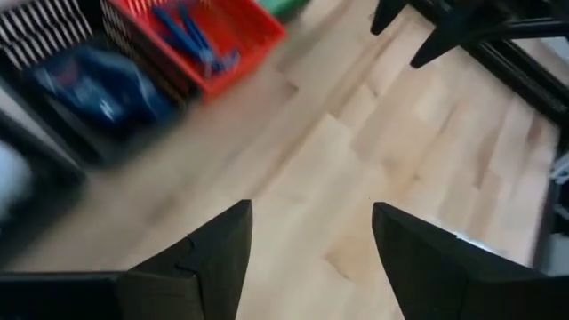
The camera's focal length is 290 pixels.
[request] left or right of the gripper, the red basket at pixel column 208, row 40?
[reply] left
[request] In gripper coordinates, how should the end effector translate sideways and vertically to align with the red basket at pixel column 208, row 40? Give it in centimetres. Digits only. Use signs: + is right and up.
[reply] -10.1, 7.5
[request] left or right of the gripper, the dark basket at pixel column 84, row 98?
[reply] left
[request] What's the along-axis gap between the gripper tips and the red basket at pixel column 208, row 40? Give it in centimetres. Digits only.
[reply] 25.9
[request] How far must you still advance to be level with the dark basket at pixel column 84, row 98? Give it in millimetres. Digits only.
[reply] 157
